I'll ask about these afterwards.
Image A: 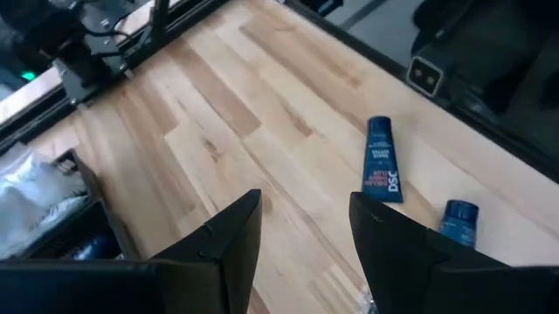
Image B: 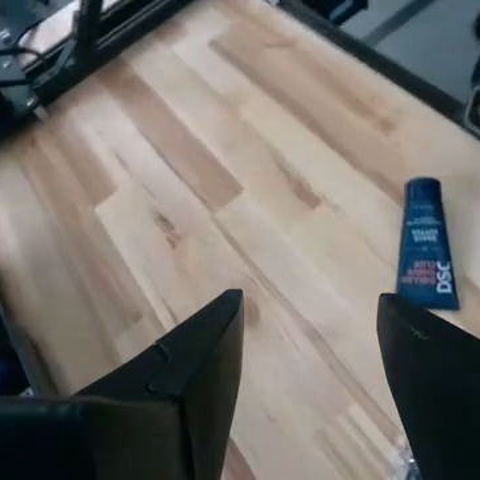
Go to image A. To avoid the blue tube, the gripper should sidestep left.
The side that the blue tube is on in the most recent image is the right.
